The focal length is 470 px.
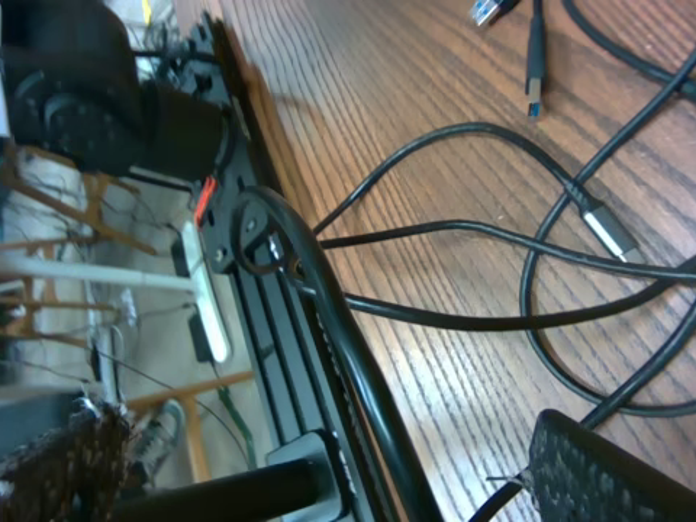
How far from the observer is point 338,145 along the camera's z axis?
0.31 meters

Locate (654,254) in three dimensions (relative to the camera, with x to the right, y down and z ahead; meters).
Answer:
(0.120, -0.003, 0.187)

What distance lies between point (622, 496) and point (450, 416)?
0.562 ft

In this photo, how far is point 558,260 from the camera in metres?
0.21

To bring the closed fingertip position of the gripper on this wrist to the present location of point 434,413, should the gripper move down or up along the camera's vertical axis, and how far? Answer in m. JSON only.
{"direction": "down", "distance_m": 0.043}

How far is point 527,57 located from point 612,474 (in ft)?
0.66

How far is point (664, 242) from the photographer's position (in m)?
0.18

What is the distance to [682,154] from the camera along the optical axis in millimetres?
185

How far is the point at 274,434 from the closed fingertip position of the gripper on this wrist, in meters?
0.21

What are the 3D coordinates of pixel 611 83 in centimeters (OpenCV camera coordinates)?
(11.4, -7.7, 20.5)

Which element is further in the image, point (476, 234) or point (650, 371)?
point (476, 234)

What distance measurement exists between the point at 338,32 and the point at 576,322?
0.835 ft

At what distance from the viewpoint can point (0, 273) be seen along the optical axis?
1.34 metres

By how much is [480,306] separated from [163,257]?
213.0cm

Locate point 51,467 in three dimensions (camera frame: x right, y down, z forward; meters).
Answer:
(-0.044, 0.031, 0.069)

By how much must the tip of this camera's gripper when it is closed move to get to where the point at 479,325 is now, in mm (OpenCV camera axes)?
(44, -14, 56)

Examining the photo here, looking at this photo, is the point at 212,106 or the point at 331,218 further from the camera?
the point at 212,106

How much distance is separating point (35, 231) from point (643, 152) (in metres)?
2.72

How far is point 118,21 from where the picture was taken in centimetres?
26.8

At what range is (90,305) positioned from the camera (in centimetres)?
246.1

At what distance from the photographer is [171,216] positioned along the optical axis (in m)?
2.15

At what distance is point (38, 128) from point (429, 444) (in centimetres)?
27.9

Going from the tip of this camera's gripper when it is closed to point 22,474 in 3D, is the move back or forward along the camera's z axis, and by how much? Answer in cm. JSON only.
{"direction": "back", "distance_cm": 3.0}

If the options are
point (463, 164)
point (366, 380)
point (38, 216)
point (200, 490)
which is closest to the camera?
point (366, 380)

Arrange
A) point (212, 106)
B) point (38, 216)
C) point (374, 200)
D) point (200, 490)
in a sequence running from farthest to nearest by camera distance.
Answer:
point (38, 216), point (212, 106), point (374, 200), point (200, 490)

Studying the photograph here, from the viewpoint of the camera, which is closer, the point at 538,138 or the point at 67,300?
the point at 538,138

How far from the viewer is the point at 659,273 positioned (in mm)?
179
